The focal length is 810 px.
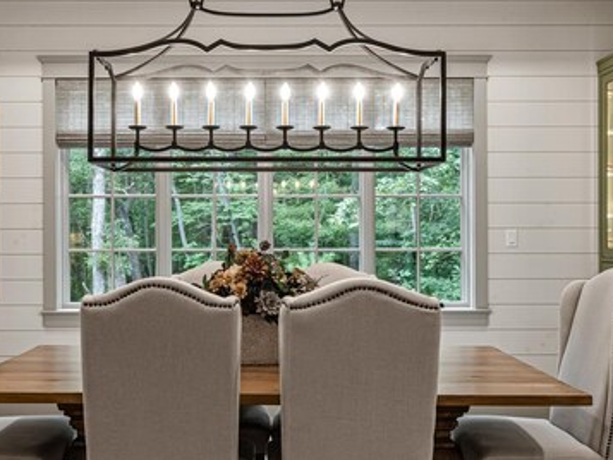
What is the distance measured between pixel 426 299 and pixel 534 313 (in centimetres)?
323

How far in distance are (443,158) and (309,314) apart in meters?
1.03

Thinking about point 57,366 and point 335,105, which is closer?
point 57,366

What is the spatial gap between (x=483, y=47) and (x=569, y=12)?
0.59 metres

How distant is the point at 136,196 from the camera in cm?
527

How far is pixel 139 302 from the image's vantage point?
2.25 meters

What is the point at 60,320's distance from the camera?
16.7ft

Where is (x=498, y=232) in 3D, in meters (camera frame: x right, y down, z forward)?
(1.24, 0.02, 5.28)

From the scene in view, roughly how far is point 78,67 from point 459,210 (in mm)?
2631

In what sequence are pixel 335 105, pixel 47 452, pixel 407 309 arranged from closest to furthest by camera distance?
pixel 407 309 < pixel 47 452 < pixel 335 105

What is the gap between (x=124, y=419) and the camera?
2304 millimetres

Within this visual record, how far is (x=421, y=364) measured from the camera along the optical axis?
232 centimetres

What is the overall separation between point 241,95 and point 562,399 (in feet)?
10.4

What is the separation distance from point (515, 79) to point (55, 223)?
3092 mm

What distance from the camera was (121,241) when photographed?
17.2 ft

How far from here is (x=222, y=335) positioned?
7.47 feet

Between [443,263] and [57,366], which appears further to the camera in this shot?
[443,263]

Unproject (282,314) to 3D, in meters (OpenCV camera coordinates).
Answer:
(-0.07, 0.24, 2.29)

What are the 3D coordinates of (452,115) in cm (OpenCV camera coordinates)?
(93, -73, 527)

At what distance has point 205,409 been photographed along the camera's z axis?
231cm

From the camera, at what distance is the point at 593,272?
530 centimetres

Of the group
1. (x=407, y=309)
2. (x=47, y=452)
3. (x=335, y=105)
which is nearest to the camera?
(x=407, y=309)

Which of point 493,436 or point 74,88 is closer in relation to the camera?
point 493,436
